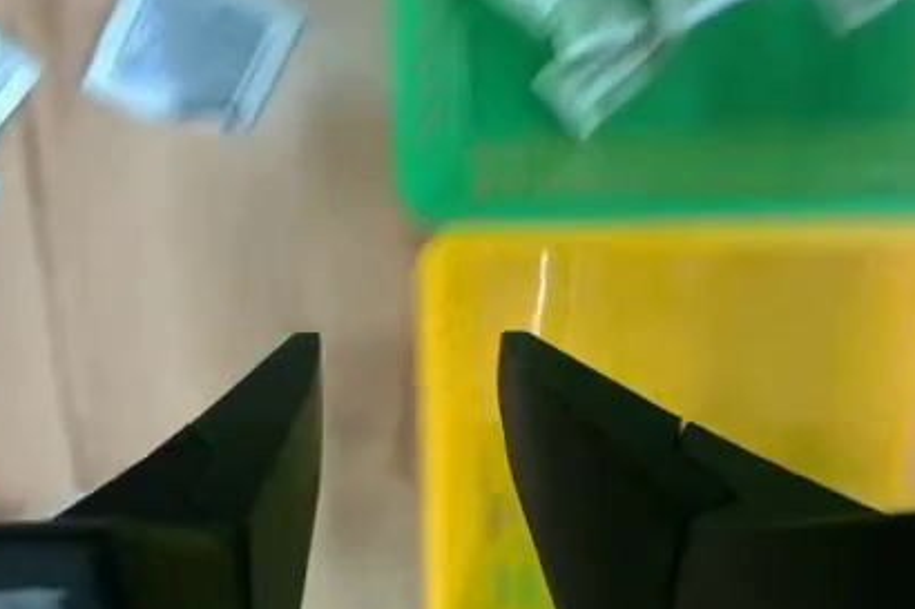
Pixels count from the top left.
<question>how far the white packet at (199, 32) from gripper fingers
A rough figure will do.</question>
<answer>around 14cm</answer>
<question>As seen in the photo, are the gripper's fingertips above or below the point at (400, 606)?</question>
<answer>above</answer>
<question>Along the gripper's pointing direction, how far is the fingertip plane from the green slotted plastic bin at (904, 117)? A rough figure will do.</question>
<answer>around 10cm</answer>
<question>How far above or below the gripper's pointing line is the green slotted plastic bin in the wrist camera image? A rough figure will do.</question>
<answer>2cm up</answer>
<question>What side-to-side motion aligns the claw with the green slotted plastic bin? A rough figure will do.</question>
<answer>14cm right</answer>
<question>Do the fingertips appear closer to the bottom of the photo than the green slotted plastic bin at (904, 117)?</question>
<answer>yes</answer>
